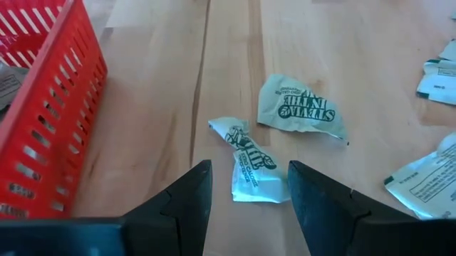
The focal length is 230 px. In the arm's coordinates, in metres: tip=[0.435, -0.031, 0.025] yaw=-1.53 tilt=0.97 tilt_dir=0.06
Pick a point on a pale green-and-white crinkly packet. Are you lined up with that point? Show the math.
Pale green-and-white crinkly packet: pixel (258, 182)
Where the gripper would land if it went straight down: (251, 170)
Error right in the image ≈ 0.004 m
Error up in the image ≈ -0.006 m
Image right, in the arm's axes = (cos(yaw), sin(yaw)) = (cos(-1.53), sin(-1.53)) = (0.041, -0.999)
Image up, in the arm's axes = (-sin(yaw), cos(yaw)) = (0.999, 0.041)
Move = error right × image right + error up × image up = 0.004 × (0.041, -0.999) + (-0.006) × (0.999, 0.041) = (-0.006, -0.004) m
Target = tip + move = (0.435, -0.031) + (-0.006, -0.004) = (0.429, -0.035) m
Length of the move = √((-0.006)² + (-0.004)²) = 0.007 m
Lined up (within 0.02 m)? 0.007 < 0.02, so yes
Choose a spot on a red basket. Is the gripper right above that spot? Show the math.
Red basket: pixel (46, 124)
Where the gripper would land if it went straight down: (251, 170)
Error right in the image ≈ -0.087 m
Error up in the image ≈ 0.010 m
Image right, in the arm's axes = (cos(yaw), sin(yaw)) = (cos(-1.53), sin(-1.53)) = (0.041, -0.999)
Image up, in the arm's axes = (-sin(yaw), cos(yaw)) = (0.999, 0.041)
Move = error right × image right + error up × image up = -0.087 × (0.041, -0.999) + 0.010 × (0.999, 0.041) = (0.006, 0.087) m
Target = tip + move = (0.435, -0.031) + (0.006, 0.087) = (0.441, 0.056) m
Length of the move = √(0.006² + 0.087²) = 0.087 m
Lined up (within 0.02 m)? 0.087 ≥ 0.02, so no
